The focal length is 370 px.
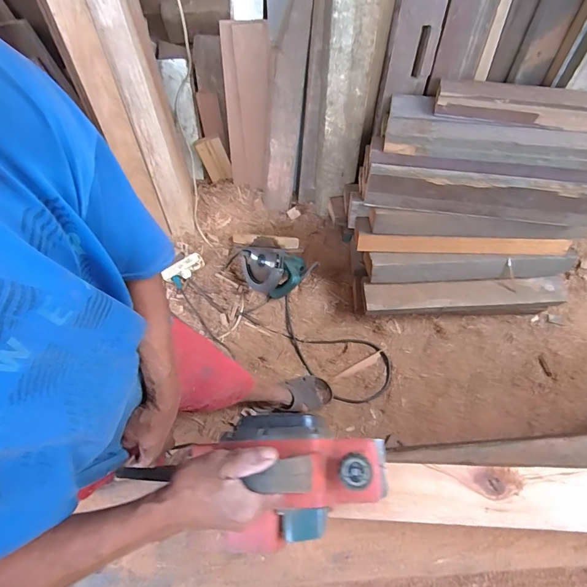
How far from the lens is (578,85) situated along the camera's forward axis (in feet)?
3.46

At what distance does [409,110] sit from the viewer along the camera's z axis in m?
1.13

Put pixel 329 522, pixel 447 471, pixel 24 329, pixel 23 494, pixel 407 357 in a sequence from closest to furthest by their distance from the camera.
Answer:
1. pixel 24 329
2. pixel 23 494
3. pixel 447 471
4. pixel 329 522
5. pixel 407 357

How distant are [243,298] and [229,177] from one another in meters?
0.54

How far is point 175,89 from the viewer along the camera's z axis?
1.37 m

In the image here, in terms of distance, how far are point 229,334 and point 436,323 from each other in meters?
0.74

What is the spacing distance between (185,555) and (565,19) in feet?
5.16

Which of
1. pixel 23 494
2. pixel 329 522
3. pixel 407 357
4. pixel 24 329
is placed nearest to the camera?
pixel 24 329

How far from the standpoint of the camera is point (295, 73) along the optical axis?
1.16m

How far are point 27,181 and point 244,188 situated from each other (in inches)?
53.03

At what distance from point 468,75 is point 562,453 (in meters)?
1.10

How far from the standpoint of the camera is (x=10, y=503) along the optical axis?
0.29 metres

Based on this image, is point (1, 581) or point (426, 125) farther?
point (426, 125)

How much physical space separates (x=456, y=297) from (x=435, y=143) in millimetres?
496

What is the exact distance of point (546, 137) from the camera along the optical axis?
1041 millimetres

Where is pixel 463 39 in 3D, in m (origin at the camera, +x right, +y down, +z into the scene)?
(0.499, -0.744, 1.075)

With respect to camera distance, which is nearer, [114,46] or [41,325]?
[41,325]

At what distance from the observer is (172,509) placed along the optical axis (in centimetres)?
36.5

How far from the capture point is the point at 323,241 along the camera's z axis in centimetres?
144.3

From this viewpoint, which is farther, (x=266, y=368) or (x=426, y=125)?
(x=266, y=368)

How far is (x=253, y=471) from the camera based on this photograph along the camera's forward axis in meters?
0.38

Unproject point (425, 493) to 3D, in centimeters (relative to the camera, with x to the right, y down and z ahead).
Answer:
(17.9, 27.3, 49.9)

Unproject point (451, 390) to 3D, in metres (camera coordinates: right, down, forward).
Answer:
(0.541, 0.333, 1.255)
